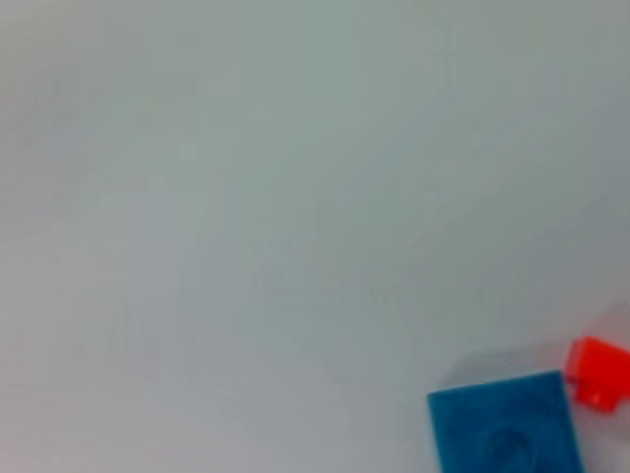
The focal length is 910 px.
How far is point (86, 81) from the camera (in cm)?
24.6
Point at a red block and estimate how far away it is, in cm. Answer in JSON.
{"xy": [608, 374], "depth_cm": 20.9}
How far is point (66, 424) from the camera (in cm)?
22.2
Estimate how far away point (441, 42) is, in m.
0.245
